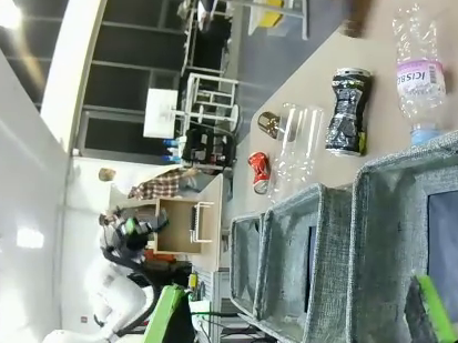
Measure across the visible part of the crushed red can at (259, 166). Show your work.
Real size ≈ 11.2 cm
Endpoints: (257, 152), (264, 194)
Size in the image = sqrt((264 - 257)^2 + (194 - 152)^2) = 43 px
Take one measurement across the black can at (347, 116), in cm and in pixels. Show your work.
Real size ≈ 12.9 cm
Endpoints: (344, 154), (353, 68)
Size in the image = sqrt((353 - 344)^2 + (154 - 68)^2) = 86 px
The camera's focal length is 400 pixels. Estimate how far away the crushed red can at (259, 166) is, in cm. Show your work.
Distance from the camera = focal length * real size / size in the image = 400 * 11.2 / 43 = 104.2 cm
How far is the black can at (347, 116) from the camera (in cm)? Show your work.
Distance from the camera = focal length * real size / size in the image = 400 * 12.9 / 86 = 60.0 cm
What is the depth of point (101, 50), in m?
5.607
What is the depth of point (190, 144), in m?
4.933
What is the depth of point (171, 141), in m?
5.361
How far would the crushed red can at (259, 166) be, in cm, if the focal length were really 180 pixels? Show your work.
Distance from the camera = focal length * real size / size in the image = 180 * 11.2 / 43 = 46.9 cm
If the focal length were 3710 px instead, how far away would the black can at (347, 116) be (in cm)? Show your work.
Distance from the camera = focal length * real size / size in the image = 3710 * 12.9 / 86 = 556.5 cm
